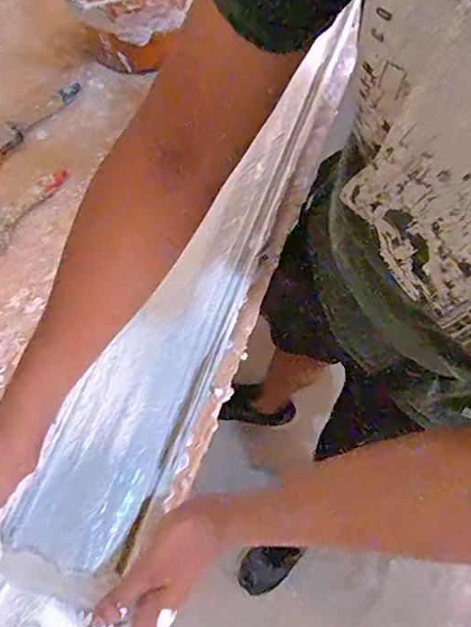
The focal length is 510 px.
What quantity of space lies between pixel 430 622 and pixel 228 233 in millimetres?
1166

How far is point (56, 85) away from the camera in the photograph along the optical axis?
0.710 metres

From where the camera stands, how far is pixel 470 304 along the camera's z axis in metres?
0.319

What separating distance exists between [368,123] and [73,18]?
2.049 ft

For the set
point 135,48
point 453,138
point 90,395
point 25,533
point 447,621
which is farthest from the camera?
point 447,621

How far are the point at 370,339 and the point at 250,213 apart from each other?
8.02 inches

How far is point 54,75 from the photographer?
28.28 inches

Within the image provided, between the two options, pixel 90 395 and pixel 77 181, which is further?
pixel 77 181

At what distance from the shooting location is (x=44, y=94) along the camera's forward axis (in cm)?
70.2

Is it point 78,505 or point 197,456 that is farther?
point 197,456

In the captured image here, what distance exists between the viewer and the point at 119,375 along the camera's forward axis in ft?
1.745

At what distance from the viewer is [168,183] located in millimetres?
370

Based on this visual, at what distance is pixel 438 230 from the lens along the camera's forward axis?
31.3 cm

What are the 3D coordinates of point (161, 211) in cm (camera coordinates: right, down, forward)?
(-5.7, -7.7, 37.6)

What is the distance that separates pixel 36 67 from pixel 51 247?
11.87 inches

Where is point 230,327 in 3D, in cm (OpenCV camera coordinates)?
(-0.6, 1.5, 57.9)

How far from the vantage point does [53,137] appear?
0.682 meters

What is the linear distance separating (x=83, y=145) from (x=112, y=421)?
39.3 cm

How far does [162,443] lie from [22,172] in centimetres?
40.6

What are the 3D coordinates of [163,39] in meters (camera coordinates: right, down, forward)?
(-0.101, -0.386, 0.691)

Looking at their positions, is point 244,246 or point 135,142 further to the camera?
point 244,246

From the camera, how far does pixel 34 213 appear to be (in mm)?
637

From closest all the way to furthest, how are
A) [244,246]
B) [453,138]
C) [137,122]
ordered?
[453,138] → [137,122] → [244,246]
